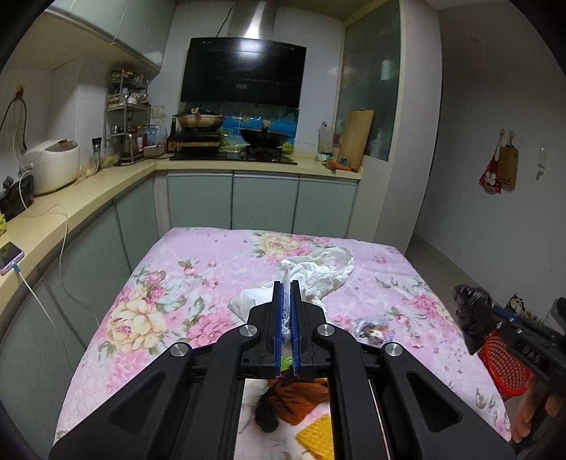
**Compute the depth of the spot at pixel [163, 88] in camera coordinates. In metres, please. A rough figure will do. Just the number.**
1.2

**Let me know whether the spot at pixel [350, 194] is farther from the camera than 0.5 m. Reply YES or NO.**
YES

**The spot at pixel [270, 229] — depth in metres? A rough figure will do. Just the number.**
1.3

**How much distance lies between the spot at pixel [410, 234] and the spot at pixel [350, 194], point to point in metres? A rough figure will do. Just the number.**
0.5

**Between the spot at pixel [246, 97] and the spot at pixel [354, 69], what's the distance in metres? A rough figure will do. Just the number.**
0.8

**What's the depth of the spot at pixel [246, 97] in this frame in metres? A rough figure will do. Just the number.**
1.3

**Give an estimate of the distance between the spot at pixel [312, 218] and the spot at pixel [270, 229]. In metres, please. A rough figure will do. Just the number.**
0.3

